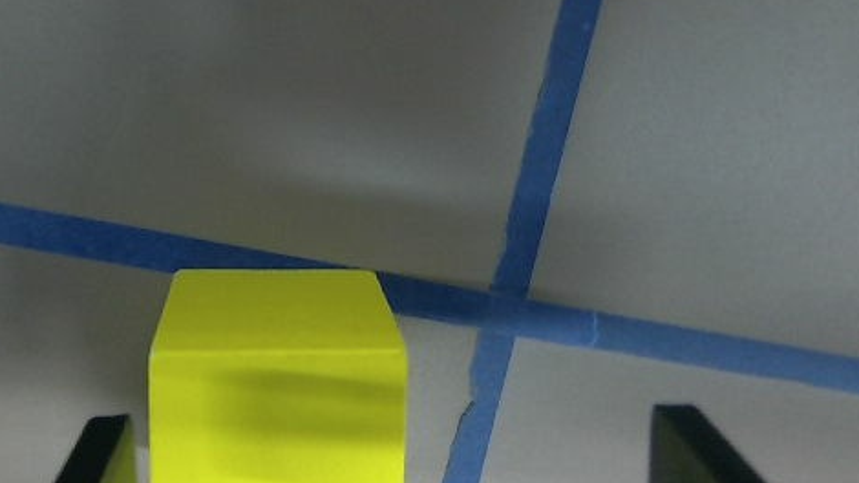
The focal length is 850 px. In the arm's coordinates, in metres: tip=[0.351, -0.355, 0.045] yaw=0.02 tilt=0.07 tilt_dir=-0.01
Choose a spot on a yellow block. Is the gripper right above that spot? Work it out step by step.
Yellow block: at (276, 416)
Where the gripper would land: (386, 428)
Gap right in the picture ≈ -0.021 m
Gap up in the picture ≈ 0.003 m
Picture right, in the arm's axes = (cos(yaw), sin(yaw)) = (cos(0.02), sin(0.02)) = (1.000, 0.020)
Picture up, in the arm's axes = (-sin(yaw), cos(yaw)) = (-0.020, 1.000)
Move = gap right × picture right + gap up × picture up = -0.021 × (1.000, 0.020) + 0.003 × (-0.020, 1.000) = (-0.021, 0.003) m
New position = tip + move = (0.351, -0.355) + (-0.021, 0.003) = (0.330, -0.352) m
Length of the move = √((-0.021)² + 0.003²) = 0.021 m
Lined up (within 0.02 m)? 0.021 ≥ 0.02, so no
